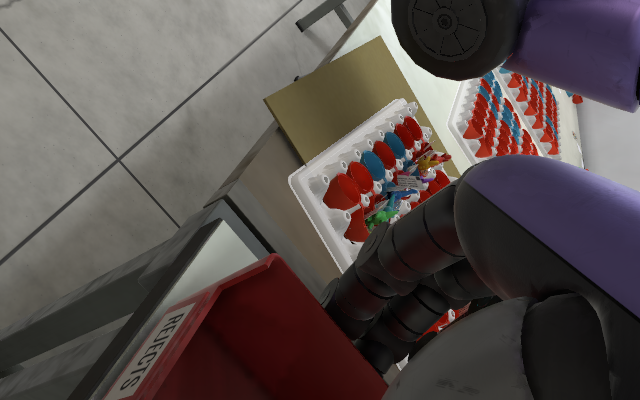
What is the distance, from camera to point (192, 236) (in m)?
0.373

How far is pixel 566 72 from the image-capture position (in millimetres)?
452

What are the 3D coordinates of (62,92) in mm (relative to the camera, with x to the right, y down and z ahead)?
(-563, -235, 1249)

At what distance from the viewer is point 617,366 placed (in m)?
0.106

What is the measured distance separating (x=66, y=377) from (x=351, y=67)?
0.417m

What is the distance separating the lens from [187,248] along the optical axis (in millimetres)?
355

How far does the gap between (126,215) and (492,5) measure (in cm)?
100.3

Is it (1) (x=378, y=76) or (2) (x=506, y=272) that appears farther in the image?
(1) (x=378, y=76)

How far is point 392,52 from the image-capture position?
2.492ft

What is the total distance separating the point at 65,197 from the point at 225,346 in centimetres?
96.6

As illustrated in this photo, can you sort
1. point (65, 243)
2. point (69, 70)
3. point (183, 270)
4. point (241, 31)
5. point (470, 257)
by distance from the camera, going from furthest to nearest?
1. point (241, 31)
2. point (69, 70)
3. point (65, 243)
4. point (183, 270)
5. point (470, 257)

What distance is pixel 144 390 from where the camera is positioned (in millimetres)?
234

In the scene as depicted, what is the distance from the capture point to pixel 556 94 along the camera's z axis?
5.389 ft

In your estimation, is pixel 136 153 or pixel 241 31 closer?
pixel 136 153

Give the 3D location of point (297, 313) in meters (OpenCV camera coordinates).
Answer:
(-0.011, 0.057, 0.287)

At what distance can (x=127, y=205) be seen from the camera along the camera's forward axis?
4.165ft

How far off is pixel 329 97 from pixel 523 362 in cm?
47.1

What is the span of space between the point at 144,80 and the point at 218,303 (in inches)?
50.14

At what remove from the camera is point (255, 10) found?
78.89 inches

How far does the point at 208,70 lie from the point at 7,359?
1121 millimetres

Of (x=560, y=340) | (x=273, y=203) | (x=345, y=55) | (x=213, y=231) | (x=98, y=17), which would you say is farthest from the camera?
(x=98, y=17)

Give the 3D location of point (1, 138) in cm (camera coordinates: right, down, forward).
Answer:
(-61.4, -11.9, 110.1)
